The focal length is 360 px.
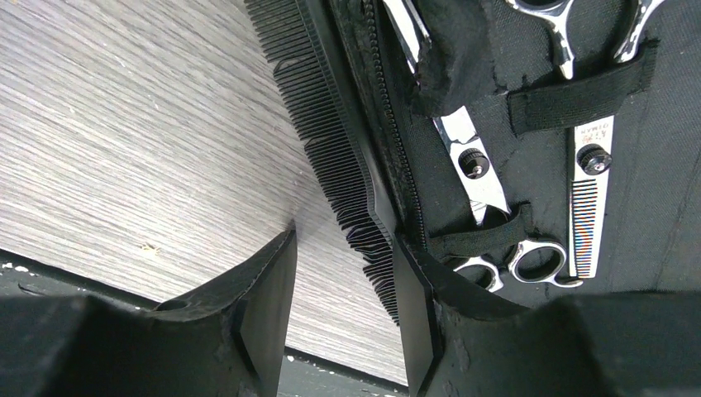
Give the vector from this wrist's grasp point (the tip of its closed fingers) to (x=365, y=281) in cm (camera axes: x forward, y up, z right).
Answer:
(2.3, -2.3, 0.9)

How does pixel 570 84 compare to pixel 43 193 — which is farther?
pixel 43 193

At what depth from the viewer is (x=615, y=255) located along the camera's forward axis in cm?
15.9

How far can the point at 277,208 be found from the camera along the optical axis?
0.464 ft

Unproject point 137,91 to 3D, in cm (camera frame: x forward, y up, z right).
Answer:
(10.9, 3.3, -6.6)

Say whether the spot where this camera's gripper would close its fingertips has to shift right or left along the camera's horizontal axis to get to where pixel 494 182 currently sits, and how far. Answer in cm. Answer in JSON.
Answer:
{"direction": "right", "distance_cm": 5.5}

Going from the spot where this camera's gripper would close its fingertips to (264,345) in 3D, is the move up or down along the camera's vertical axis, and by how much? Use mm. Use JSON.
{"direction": "down", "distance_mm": 20}

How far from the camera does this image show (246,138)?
0.121 meters

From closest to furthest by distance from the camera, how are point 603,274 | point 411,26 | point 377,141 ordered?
point 411,26 < point 377,141 < point 603,274

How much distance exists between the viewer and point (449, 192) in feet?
0.434

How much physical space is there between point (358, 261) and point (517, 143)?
0.082m

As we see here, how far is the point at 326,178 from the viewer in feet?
0.422

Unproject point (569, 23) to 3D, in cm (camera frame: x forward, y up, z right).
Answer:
(10.0, 5.0, 6.1)

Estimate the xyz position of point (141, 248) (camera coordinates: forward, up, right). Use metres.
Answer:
(0.151, -0.021, -0.090)

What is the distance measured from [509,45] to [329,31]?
0.053 m

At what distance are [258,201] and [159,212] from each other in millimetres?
39

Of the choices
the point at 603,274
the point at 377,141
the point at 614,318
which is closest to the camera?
the point at 614,318

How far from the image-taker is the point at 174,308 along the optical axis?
0.229ft

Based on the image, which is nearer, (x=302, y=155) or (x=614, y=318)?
(x=614, y=318)

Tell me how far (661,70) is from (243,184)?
0.143m

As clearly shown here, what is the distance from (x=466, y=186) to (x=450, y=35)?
0.180ft

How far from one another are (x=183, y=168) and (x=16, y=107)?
5.0 cm

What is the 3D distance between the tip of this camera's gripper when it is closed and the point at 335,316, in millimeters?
60

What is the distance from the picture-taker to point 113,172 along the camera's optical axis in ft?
0.417

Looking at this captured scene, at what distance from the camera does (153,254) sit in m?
0.154

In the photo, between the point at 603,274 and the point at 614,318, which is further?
the point at 603,274

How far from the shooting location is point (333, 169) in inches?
4.94
